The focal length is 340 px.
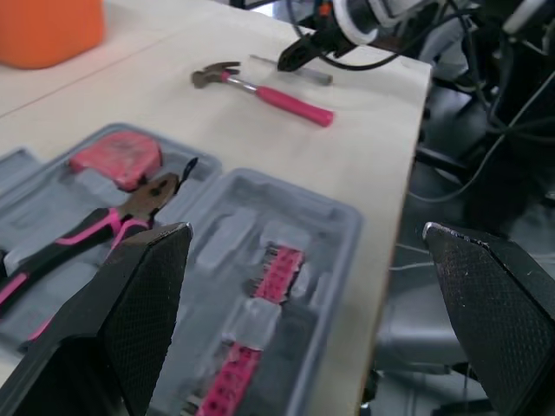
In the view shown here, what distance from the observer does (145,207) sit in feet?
0.847

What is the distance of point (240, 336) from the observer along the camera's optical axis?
0.200 meters

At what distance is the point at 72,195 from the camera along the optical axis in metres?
0.262

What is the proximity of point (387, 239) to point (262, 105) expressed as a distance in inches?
8.88

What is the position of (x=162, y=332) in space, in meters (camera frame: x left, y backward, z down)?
(0.027, -0.079, 0.029)

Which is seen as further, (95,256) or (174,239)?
(95,256)

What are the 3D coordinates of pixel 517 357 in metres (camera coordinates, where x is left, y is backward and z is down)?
(-0.046, -0.064, 0.028)

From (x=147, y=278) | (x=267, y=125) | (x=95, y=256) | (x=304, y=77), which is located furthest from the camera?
(x=304, y=77)

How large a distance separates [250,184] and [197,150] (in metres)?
0.058

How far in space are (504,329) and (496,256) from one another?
0.050 ft

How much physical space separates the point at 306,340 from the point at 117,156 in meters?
0.210

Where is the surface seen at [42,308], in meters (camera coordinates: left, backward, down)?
(0.139, -0.201, 0.060)

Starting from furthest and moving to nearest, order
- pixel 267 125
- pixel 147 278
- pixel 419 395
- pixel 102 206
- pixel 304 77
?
1. pixel 419 395
2. pixel 304 77
3. pixel 267 125
4. pixel 102 206
5. pixel 147 278

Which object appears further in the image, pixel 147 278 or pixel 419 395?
pixel 419 395

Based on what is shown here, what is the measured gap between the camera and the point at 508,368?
0.066 m

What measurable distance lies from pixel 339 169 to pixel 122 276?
0.301 meters

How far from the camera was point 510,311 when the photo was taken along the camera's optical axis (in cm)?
6.7

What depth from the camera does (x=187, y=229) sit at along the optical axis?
0.321ft

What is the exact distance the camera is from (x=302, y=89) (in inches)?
17.89

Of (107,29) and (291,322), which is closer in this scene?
(291,322)

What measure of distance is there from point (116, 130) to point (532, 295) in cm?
32.6

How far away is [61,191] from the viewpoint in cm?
26.3

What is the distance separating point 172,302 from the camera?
0.282ft
